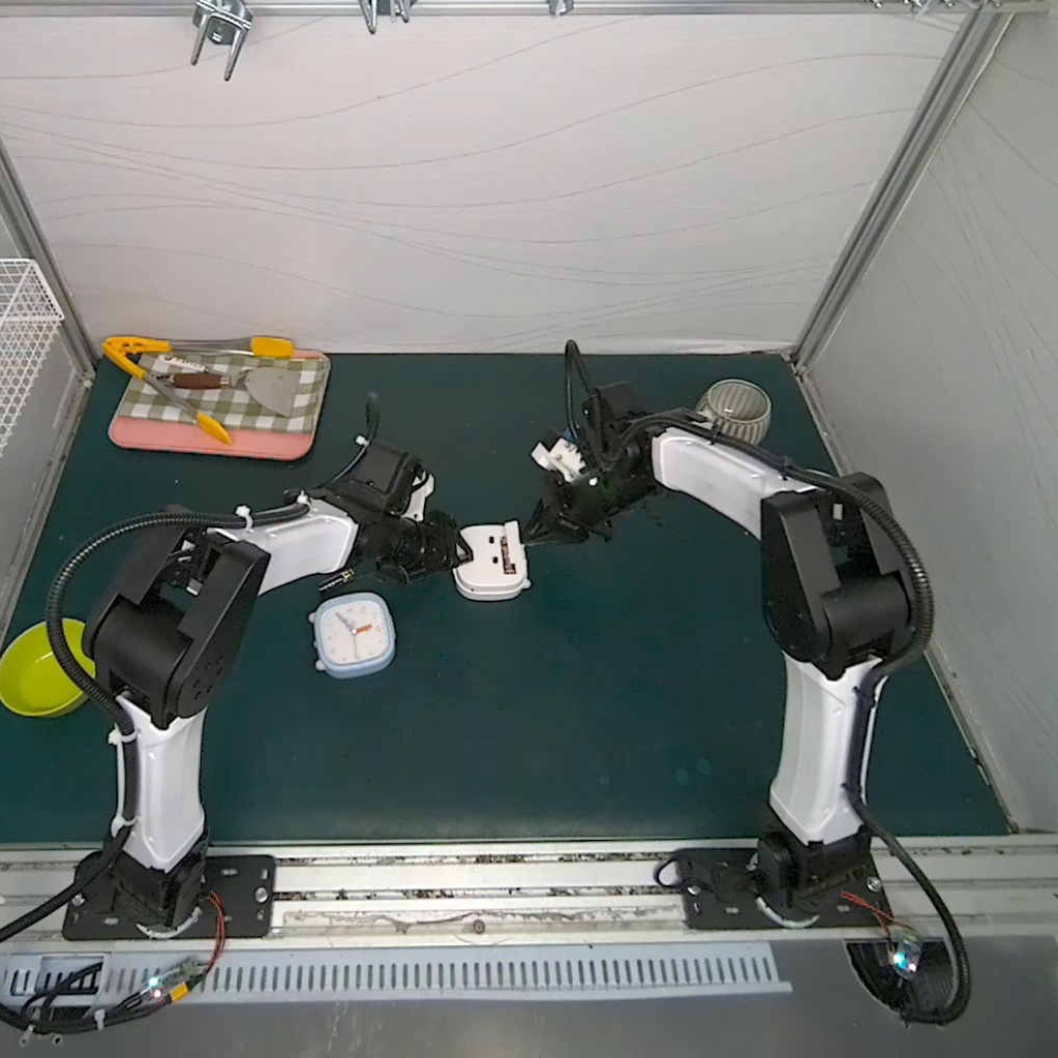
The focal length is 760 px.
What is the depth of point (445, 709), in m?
0.889
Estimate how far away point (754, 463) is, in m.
0.645
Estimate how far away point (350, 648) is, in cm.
88.8
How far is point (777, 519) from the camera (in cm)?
55.8
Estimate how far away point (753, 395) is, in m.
1.115
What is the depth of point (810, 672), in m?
0.577
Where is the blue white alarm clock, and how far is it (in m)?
(354, 636), 0.895 m
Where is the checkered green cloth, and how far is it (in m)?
(309, 414), 1.144 m
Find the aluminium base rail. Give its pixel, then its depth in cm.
(1047, 900), 76.3 cm
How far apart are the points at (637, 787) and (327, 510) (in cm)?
46.3
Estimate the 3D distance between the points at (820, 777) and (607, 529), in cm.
35.6
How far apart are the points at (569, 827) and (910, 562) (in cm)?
47.6
